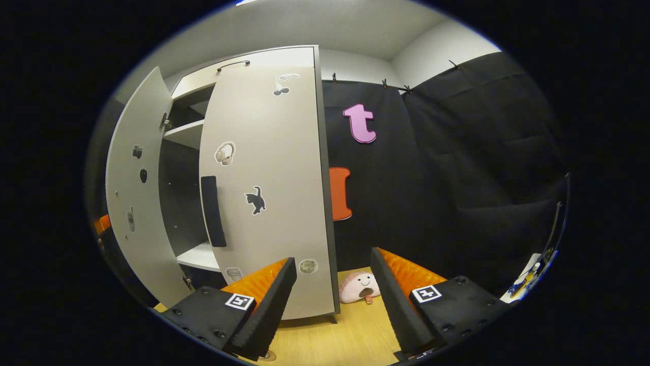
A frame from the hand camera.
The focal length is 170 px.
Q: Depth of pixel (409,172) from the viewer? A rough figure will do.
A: Approx. 98 cm.
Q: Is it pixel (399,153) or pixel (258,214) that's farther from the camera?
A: Pixel (399,153).
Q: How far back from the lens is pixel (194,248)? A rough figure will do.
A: Approx. 45 cm.
